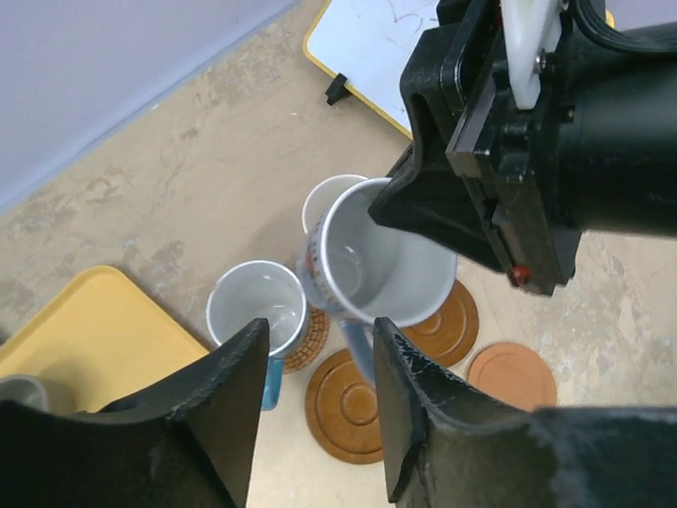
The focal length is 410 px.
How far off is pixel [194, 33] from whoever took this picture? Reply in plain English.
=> I'd estimate 53.9 cm.
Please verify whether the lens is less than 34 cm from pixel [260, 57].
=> no
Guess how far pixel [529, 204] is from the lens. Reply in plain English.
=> It's 10.8 cm away.
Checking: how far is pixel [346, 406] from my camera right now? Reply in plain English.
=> It's roughly 40.5 cm from the lens.
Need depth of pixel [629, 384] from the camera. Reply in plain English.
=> 41.6 cm, roughly.
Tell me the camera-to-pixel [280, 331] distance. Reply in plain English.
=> Somewhere near 42.4 cm.
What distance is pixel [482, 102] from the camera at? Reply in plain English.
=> It's roughly 9.6 cm from the lens.
